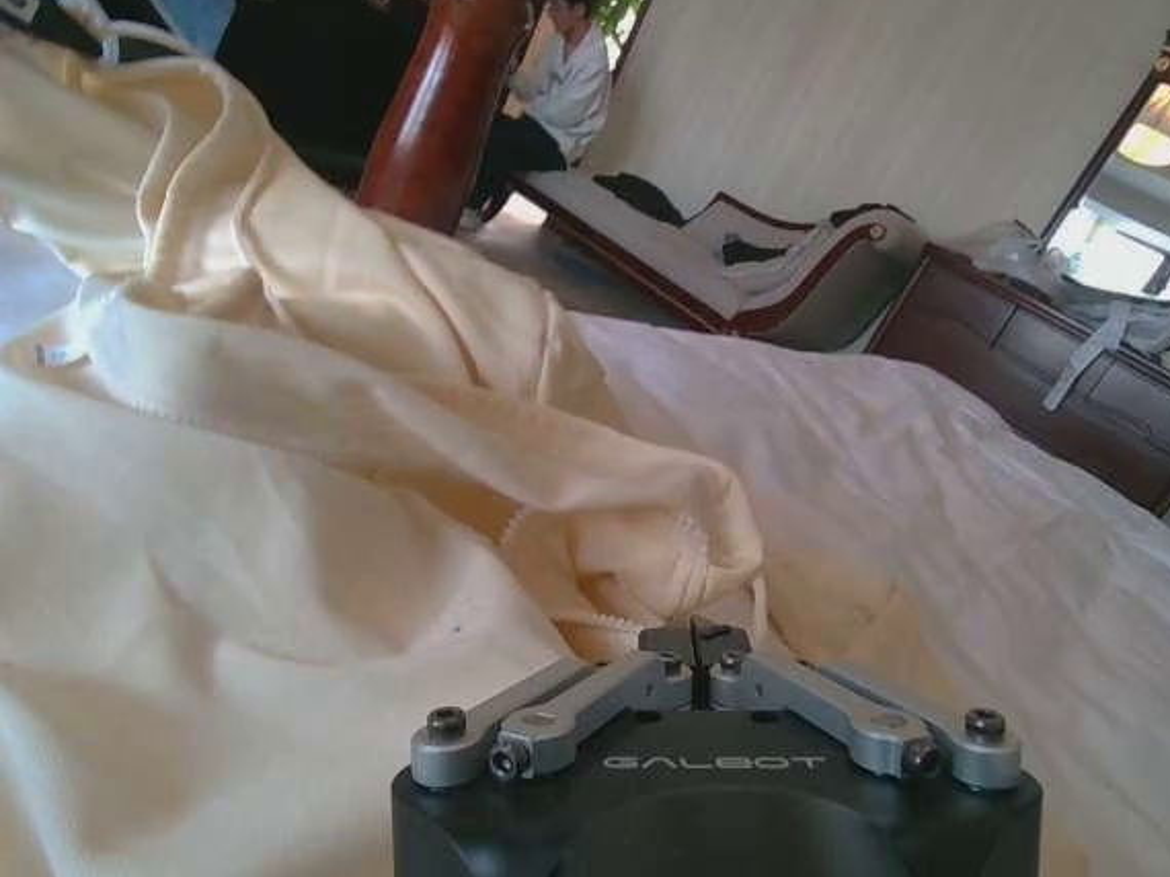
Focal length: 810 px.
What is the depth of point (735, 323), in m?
3.118
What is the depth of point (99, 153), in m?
0.342
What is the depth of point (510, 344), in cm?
36.5
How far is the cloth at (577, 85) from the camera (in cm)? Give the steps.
Physical size ≈ 40.5 cm
Edge pixels: (536, 120), (607, 61)
Size in the image = √((607 - 536)² + (120 - 61)²) = 92 px
Distance = focal length × physical size / size in the image = 810 × 40.5 / 92 = 356.6 cm
